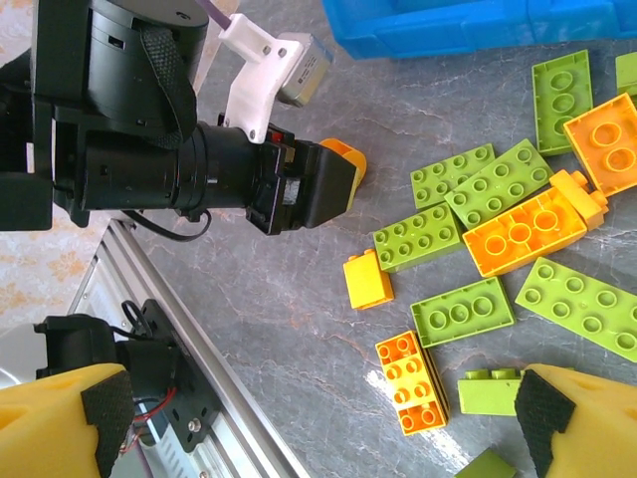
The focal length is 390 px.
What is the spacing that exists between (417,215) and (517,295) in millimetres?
86

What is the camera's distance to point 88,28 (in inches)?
6.45

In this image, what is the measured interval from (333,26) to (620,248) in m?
0.260

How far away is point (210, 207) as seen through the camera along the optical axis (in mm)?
255

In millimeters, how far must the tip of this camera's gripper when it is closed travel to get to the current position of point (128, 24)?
160

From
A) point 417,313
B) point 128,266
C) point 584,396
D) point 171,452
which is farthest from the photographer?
point 128,266

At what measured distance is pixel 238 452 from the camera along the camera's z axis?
0.377 meters

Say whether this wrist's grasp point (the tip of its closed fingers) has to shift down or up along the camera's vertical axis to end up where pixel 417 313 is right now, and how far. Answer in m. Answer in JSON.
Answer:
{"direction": "down", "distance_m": 0.021}

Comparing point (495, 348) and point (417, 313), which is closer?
point (495, 348)

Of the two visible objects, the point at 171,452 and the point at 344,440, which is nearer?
the point at 344,440

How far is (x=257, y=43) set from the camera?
0.817 feet

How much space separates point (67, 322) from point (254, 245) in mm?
191

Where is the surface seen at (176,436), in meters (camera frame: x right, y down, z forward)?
(-0.161, 0.222, 0.426)

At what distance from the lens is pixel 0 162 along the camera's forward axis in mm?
173

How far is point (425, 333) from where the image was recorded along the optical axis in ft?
0.908

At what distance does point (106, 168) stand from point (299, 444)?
0.890ft

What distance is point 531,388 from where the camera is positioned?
8.7cm

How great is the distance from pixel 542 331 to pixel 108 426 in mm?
242

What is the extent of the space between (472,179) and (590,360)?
5.10 inches

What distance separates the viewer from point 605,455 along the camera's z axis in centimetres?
6.6

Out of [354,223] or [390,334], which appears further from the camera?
[354,223]

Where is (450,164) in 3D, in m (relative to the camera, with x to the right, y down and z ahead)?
(0.096, -0.053, 0.290)

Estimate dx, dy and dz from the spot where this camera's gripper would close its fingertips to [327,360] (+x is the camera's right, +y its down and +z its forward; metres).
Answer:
(0.004, 0.072, 0.241)

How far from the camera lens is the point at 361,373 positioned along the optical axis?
1.023 feet

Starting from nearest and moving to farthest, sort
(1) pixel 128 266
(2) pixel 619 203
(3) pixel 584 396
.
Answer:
(3) pixel 584 396 < (2) pixel 619 203 < (1) pixel 128 266

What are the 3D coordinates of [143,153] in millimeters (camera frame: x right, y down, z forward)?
(-96, -44, 207)

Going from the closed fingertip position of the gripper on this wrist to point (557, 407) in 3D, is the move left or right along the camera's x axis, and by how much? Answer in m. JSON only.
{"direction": "right", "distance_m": 0.047}
